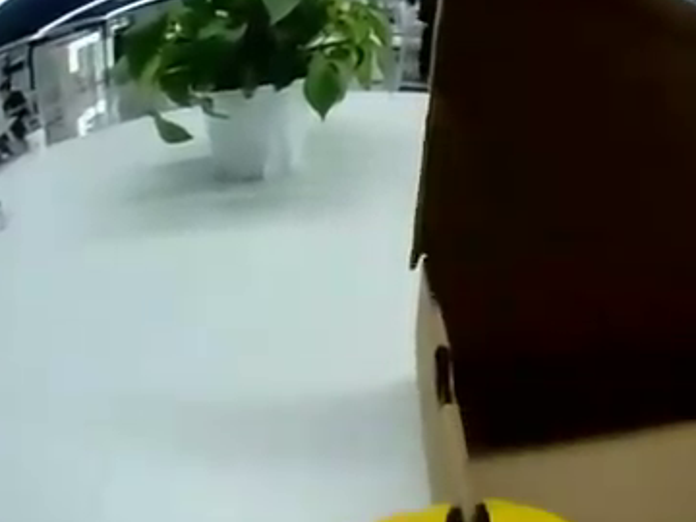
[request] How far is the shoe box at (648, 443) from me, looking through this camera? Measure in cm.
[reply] 17.0 cm
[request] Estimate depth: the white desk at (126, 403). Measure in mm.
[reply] 253 mm
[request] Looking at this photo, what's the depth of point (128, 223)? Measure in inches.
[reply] 19.0 in
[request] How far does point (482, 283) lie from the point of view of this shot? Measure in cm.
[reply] 20.3 cm
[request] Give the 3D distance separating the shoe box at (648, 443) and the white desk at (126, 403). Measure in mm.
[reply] 347 mm
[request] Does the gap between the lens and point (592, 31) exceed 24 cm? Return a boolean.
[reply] False
